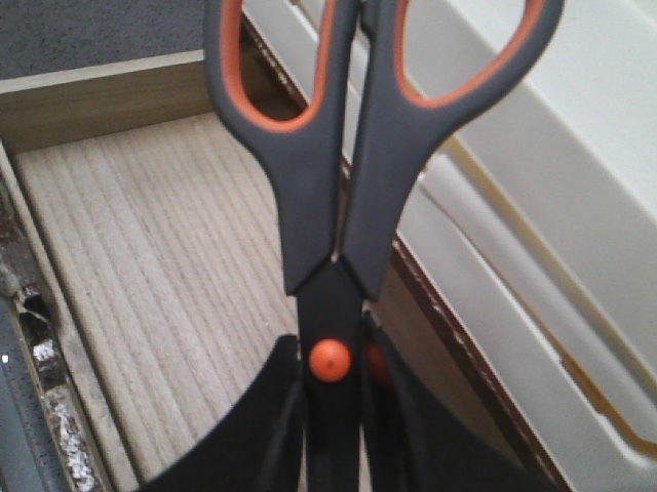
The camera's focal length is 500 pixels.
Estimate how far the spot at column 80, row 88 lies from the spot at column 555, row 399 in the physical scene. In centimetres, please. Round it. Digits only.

29

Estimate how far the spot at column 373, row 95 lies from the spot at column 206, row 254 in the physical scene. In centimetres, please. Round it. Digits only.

22

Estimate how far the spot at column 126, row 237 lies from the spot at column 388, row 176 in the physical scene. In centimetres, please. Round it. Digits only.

23

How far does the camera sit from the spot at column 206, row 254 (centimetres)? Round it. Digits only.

30

